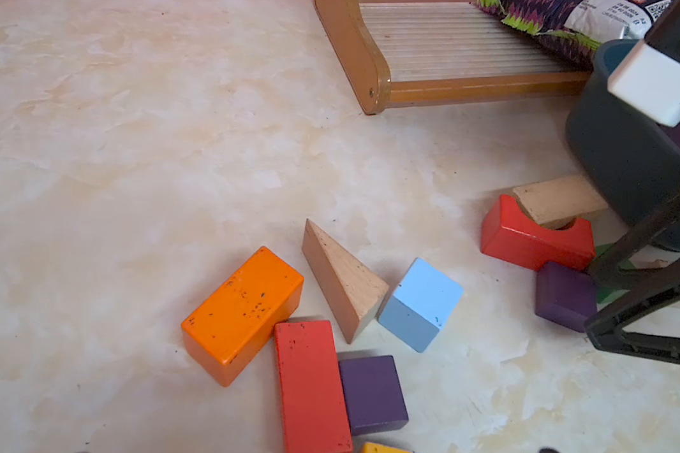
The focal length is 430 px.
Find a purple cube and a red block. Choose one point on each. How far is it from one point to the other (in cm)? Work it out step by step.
Purple cube: pixel (377, 413), depth ~ 20.1 cm
Red block: pixel (313, 402), depth ~ 19.8 cm
Offset in the image plane ~ 3.0 cm
Depth offset = 20.1 - 19.8 = 0.3 cm
Distance = sqrt(offset in the image plane**2 + depth offset**2) = sqrt(3.0**2 + 0.3**2) = 3.0 cm
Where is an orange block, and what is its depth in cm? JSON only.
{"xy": [228, 327], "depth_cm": 20.1}
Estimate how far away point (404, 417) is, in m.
0.20
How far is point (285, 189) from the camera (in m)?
0.30
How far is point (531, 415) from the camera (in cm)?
22.2
